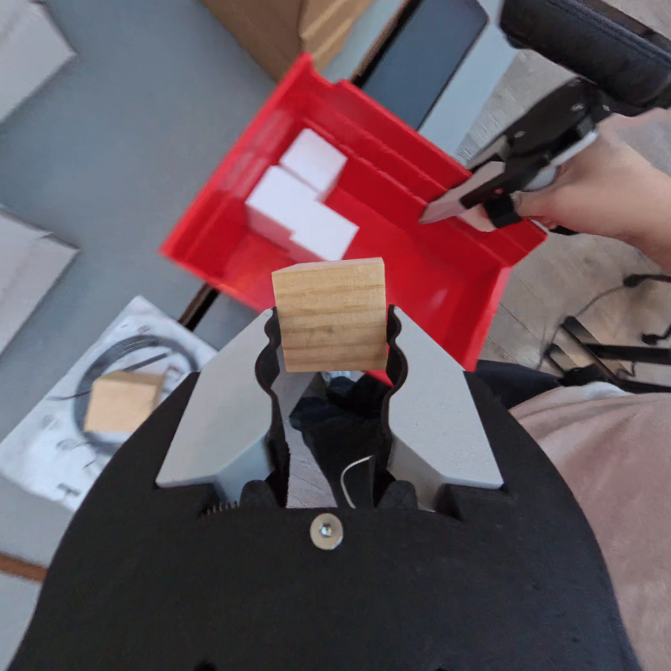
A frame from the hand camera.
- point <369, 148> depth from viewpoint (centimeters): 27.9
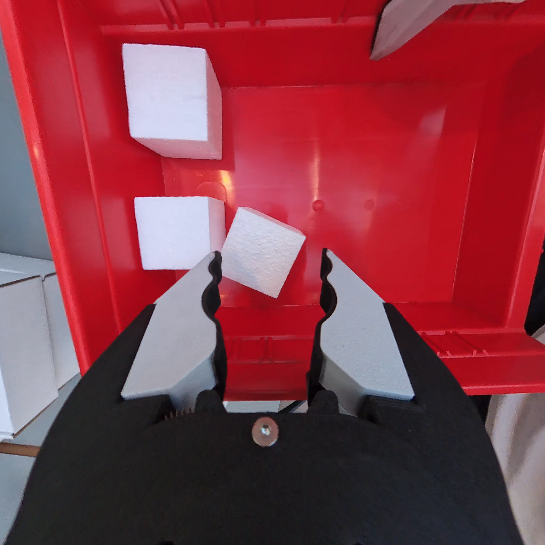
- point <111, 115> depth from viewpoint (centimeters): 13.7
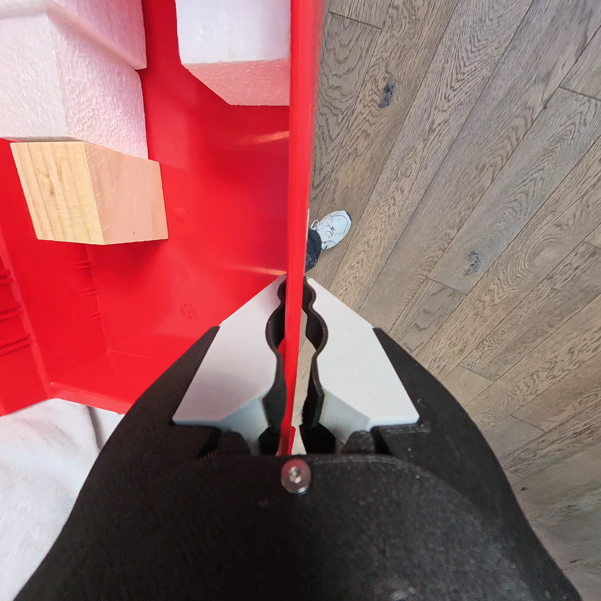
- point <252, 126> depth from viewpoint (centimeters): 15.3
